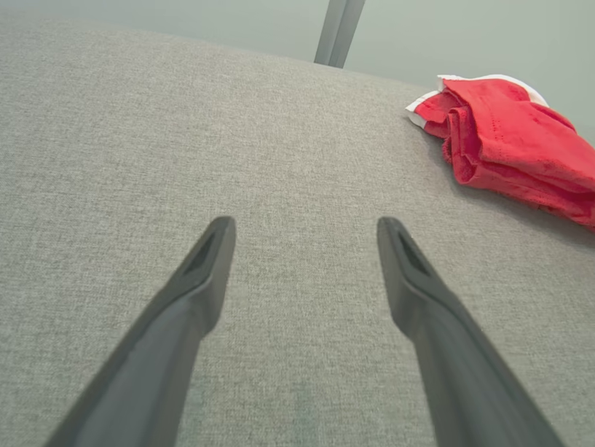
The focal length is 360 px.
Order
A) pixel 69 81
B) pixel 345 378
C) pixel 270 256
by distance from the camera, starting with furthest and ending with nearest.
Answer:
pixel 69 81 > pixel 270 256 > pixel 345 378

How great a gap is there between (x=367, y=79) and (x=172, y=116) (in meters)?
0.256

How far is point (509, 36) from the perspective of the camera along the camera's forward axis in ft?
2.364

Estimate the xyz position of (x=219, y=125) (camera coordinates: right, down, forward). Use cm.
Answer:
(-5.8, -7.5, 26.5)

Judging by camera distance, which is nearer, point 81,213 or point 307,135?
point 81,213

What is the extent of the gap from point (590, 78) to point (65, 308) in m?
1.099

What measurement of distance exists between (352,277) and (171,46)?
12.19 inches

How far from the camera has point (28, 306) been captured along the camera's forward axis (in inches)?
6.00

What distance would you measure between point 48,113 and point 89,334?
0.167m

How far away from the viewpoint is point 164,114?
0.260 meters

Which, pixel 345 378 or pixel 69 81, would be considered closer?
pixel 345 378

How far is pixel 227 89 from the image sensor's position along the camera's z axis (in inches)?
12.11

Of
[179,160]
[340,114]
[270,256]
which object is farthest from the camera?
[340,114]

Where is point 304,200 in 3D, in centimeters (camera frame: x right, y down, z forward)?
(0.6, -1.6, 23.1)

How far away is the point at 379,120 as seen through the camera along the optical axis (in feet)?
1.081

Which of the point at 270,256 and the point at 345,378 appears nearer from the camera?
the point at 345,378

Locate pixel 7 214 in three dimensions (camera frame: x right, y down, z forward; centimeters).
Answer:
(-14.8, -0.4, 17.6)

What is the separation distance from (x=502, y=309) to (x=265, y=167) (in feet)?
0.572

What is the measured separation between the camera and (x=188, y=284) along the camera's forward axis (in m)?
0.079

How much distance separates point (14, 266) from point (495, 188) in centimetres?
30.4

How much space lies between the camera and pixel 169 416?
0.222 ft

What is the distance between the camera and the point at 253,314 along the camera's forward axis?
0.175 m

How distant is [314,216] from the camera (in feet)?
0.734
